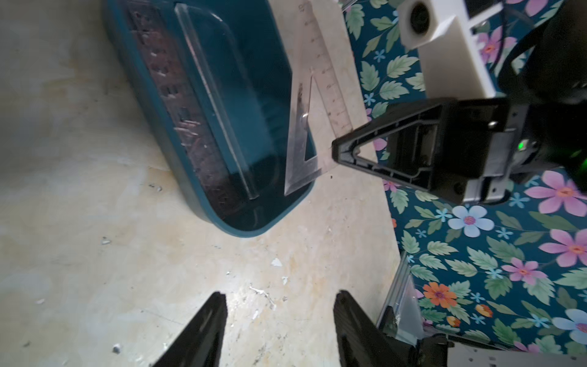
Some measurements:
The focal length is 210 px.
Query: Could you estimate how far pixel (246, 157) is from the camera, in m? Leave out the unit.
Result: 0.267
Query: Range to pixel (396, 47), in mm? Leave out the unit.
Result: 541
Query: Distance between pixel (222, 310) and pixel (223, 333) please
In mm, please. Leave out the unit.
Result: 9
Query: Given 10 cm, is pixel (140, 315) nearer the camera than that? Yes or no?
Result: no
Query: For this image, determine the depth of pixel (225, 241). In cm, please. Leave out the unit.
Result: 23.9
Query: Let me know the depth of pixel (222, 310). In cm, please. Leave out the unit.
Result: 7.6
